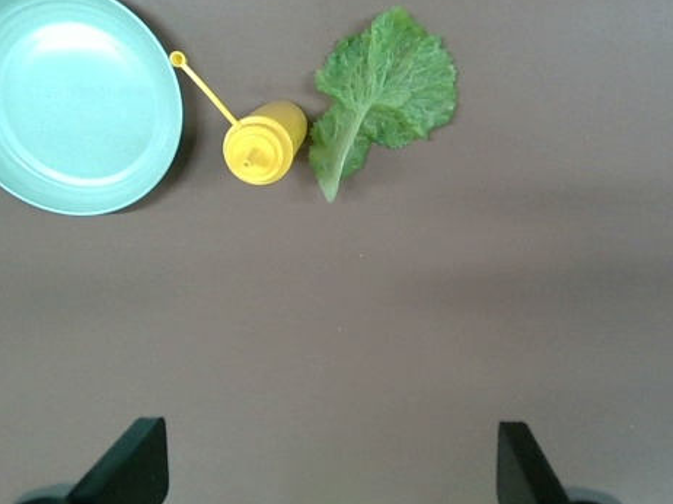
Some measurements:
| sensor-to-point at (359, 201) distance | 54.1 cm |
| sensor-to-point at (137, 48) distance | 49.3 cm |
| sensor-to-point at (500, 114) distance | 50.8 cm |
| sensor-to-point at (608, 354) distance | 58.6 cm |
